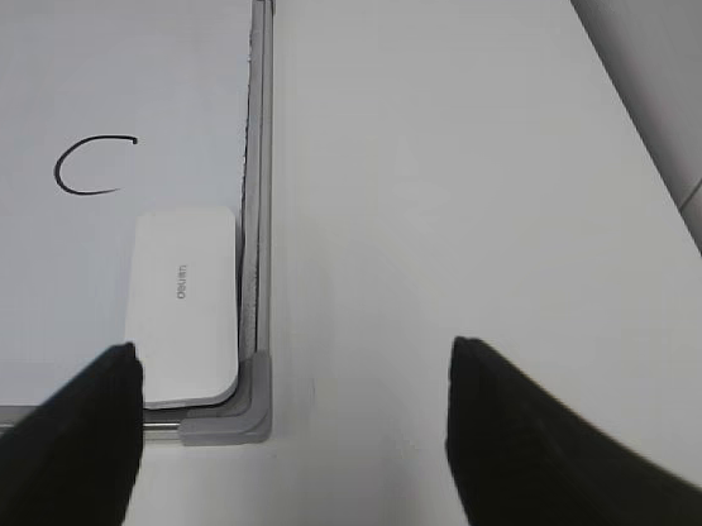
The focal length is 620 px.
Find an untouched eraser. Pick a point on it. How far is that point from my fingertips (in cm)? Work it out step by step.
Where the fingertips would meet: at (294, 383), depth: about 12.1 cm
Untouched eraser: at (187, 305), depth: about 35.3 cm
Forward = object depth - fingertip depth = 35.3 - 12.1 = 23.2 cm
Right of the fingertips: about -6.3 cm
Down from the fingertips: about 0.4 cm
Straight-line distance = sqrt(forward^2 + right^2 + down^2) = sqrt(23.2^2 + (-6.3)^2 + 0.4^2) = 24.0 cm
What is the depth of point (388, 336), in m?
0.373
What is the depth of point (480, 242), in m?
0.417
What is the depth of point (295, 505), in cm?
31.5
